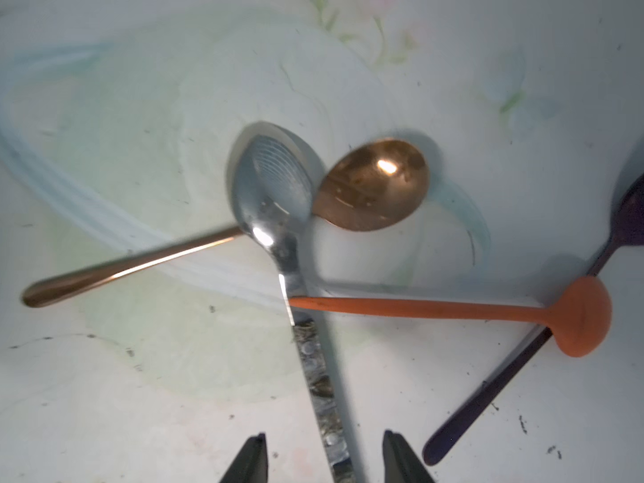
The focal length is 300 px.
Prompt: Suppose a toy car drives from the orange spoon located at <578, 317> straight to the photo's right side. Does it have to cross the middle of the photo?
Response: No.

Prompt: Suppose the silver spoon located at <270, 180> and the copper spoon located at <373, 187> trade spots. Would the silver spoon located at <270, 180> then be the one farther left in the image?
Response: No.

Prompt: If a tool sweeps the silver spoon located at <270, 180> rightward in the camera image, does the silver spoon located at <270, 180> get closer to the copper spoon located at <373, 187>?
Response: Yes.

